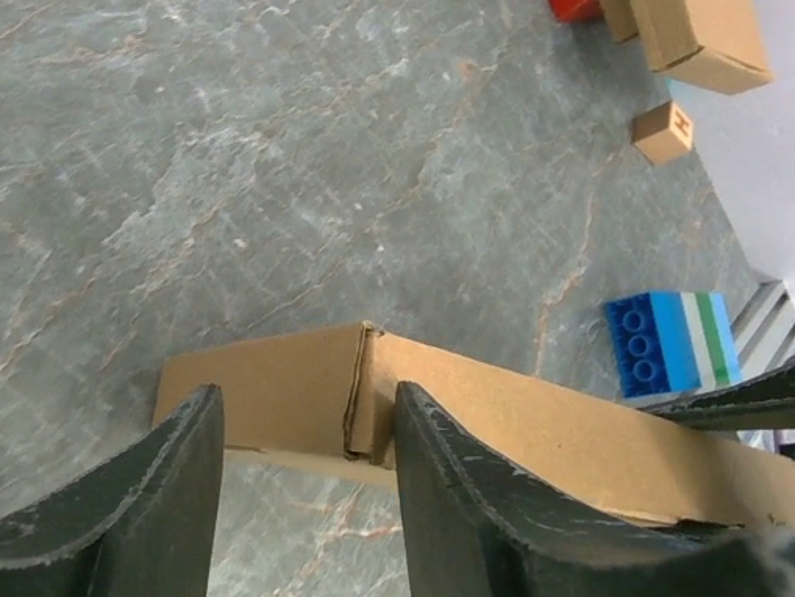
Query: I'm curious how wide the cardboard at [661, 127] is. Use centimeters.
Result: 4.4cm
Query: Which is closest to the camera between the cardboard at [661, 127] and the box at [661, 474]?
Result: the box
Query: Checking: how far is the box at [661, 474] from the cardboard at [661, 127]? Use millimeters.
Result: 391mm
